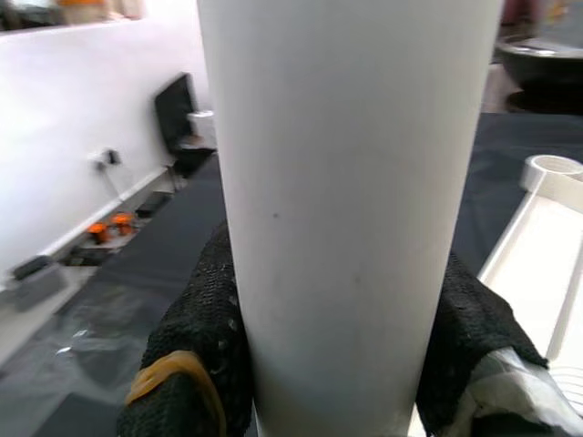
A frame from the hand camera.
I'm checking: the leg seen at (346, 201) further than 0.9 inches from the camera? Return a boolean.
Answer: True
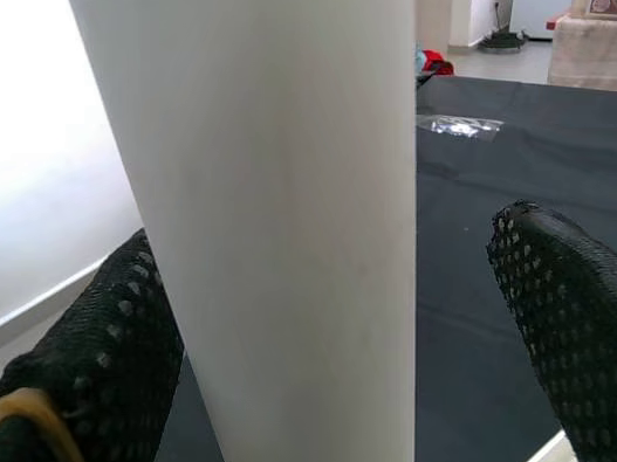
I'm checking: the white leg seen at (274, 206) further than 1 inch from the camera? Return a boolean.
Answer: True
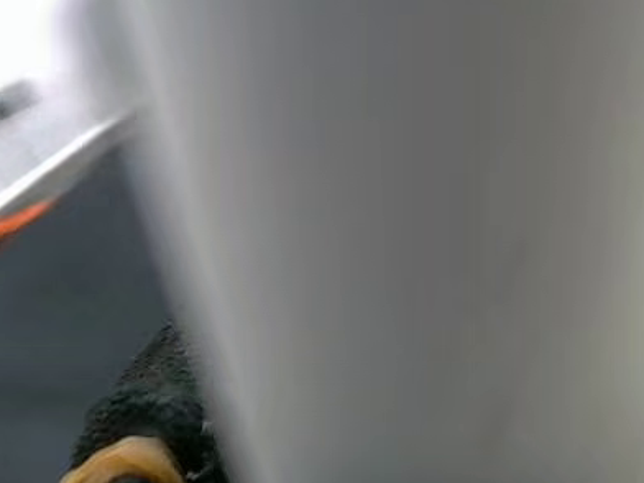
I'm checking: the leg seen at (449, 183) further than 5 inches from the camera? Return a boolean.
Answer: False
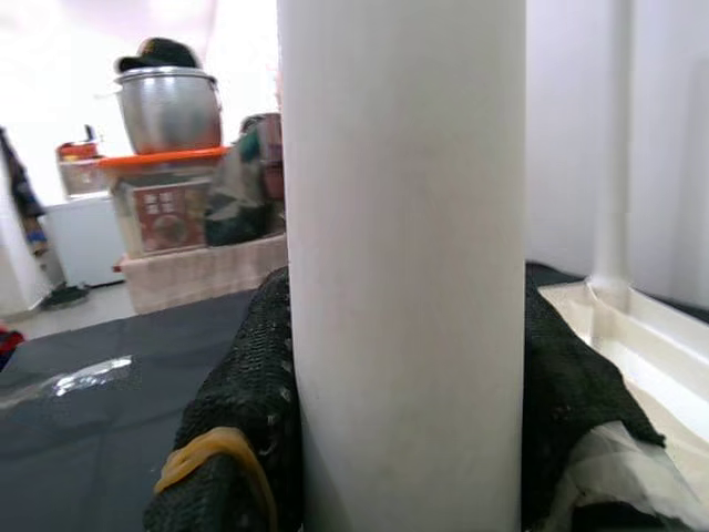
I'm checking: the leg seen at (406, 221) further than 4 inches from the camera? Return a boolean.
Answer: False
